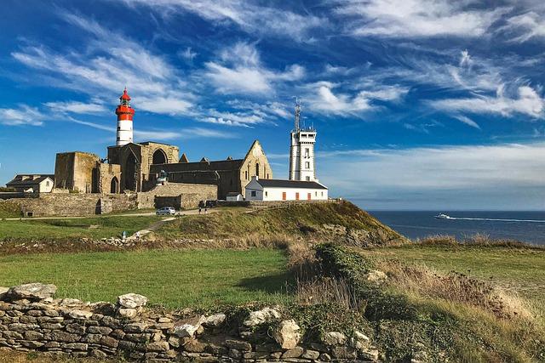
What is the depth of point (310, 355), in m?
6.820
